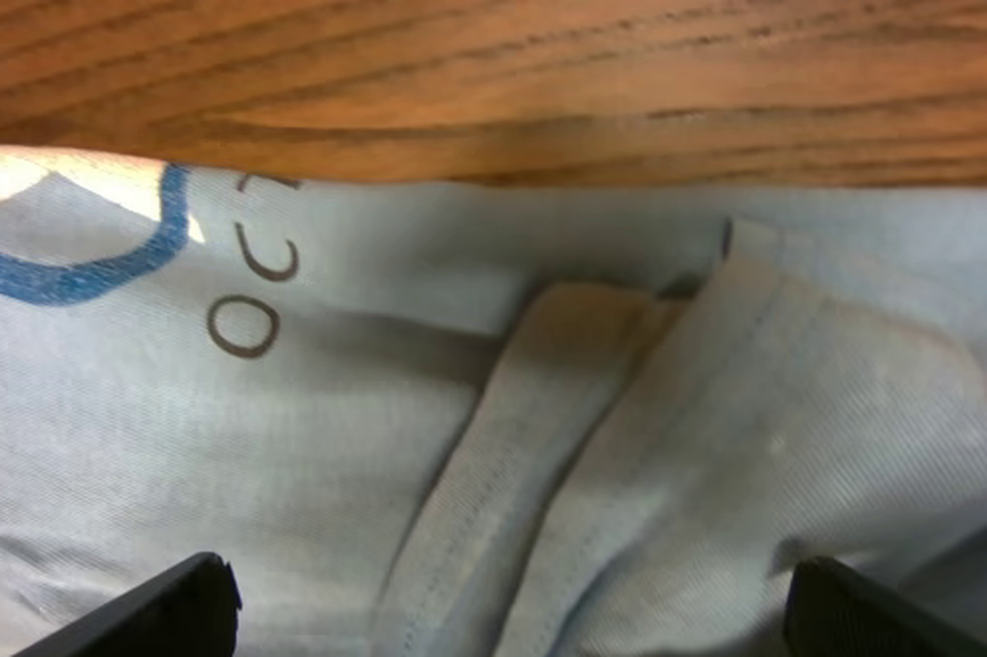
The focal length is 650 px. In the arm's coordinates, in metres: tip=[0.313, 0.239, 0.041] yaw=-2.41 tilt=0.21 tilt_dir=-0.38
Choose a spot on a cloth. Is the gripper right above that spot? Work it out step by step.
Cloth: at (513, 413)
Going straight down, the gripper lands at: (528, 487)
Error right in the image ≈ -0.003 m
Error up in the image ≈ 0.015 m
Image right, in the arm's axes = (cos(yaw), sin(yaw)) = (cos(-2.41), sin(-2.41)) = (-0.744, -0.668)
Image up, in the arm's axes = (-sin(yaw), cos(yaw)) = (0.668, -0.744)
Move = error right × image right + error up × image up = -0.003 × (-0.744, -0.668) + 0.015 × (0.668, -0.744) = (0.012, -0.009) m
New position = tip + move = (0.313, 0.239) + (0.012, -0.009) = (0.325, 0.230) m
Length of the move = √(0.012² + (-0.009)²) = 0.015 m
Lined up (within 0.02 m)? 0.015 < 0.02, so yes
